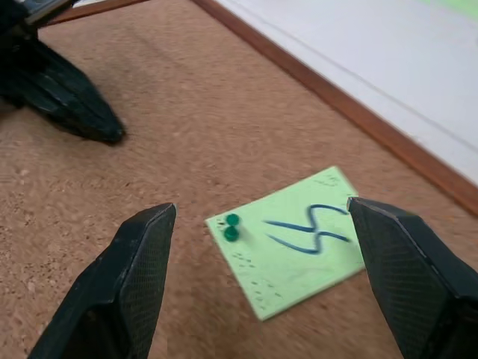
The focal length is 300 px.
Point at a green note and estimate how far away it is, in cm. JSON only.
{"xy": [278, 274], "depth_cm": 12.7}
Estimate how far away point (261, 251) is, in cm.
13.3
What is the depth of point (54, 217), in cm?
14.0
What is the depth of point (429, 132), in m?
0.20
